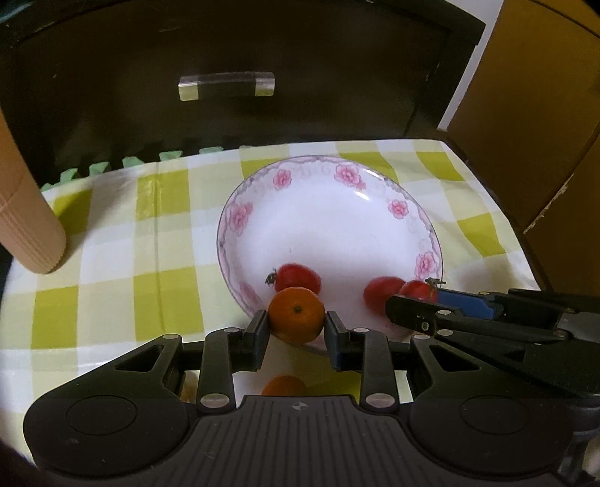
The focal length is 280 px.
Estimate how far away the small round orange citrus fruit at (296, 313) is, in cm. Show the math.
True size ≈ 3.2 cm
Opposite edges: (292, 287), (301, 345)
Size in pixels = √((301 - 292)² + (345 - 287)²) = 59 px
Distance from the camera = focal length · true size / size in pixels = 280 · 3.2 / 59 = 15.2 cm
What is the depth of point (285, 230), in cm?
24.0
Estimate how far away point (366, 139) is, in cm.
33.0
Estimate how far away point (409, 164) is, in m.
0.316
